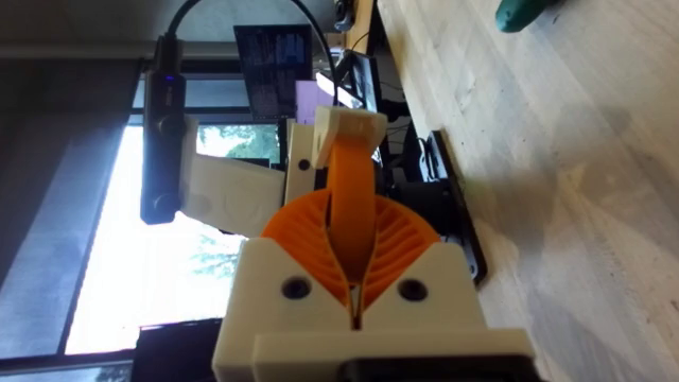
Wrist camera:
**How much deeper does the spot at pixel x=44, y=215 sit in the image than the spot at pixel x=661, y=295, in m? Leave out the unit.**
2.0

